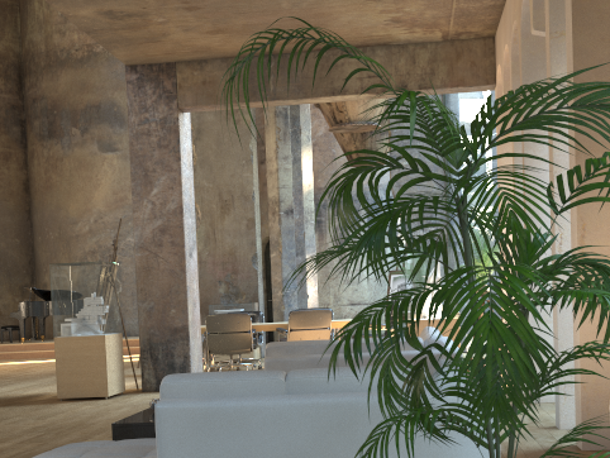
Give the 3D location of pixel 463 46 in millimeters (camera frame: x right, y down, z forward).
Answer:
(1773, -2020, 13006)

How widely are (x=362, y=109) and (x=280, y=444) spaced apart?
1347cm

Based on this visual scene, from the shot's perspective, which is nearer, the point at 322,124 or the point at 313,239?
the point at 313,239

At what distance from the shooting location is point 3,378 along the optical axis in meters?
17.1

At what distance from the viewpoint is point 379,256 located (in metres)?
3.35

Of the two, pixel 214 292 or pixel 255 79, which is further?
pixel 214 292

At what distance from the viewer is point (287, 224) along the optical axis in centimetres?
1929

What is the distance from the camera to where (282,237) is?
63.0ft

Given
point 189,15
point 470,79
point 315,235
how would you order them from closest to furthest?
point 189,15 → point 470,79 → point 315,235

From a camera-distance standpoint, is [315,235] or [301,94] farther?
[315,235]

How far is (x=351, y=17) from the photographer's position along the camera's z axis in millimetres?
11731

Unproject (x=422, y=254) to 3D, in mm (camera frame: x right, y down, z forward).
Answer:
(381, 88, 3674)

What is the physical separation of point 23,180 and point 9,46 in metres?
3.39

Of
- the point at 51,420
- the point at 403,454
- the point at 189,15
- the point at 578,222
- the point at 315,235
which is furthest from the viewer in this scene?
the point at 315,235

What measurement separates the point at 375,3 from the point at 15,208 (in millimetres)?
19284

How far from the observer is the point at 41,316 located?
86.8 ft

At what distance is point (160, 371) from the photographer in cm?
1313

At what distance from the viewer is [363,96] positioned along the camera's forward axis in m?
13.2

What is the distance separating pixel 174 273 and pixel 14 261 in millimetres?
16391

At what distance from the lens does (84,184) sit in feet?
89.3

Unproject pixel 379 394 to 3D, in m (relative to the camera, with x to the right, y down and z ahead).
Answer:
(0.23, 0.51, 3.45)

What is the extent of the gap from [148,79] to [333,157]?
13483 mm

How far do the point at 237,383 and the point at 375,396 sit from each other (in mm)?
571
